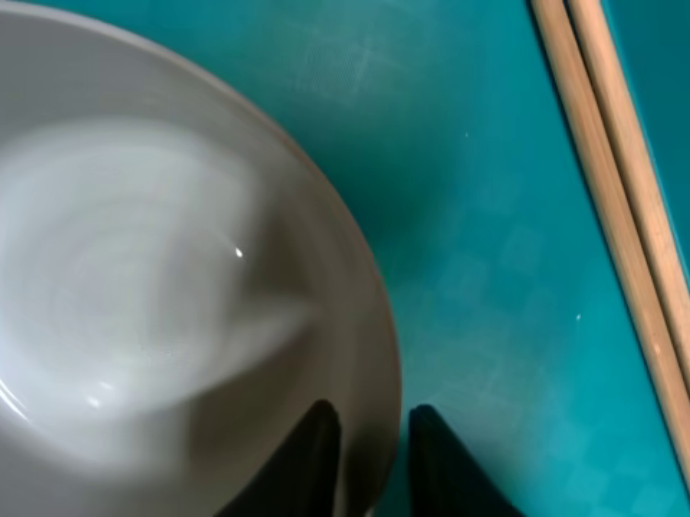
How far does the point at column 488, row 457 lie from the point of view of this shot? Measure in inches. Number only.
5.5
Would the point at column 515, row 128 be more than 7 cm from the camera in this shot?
Yep
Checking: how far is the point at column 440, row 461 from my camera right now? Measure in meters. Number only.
0.067
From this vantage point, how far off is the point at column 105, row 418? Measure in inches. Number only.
4.8
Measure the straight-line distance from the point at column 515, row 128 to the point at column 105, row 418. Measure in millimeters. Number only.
128
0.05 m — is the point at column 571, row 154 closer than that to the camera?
Nope
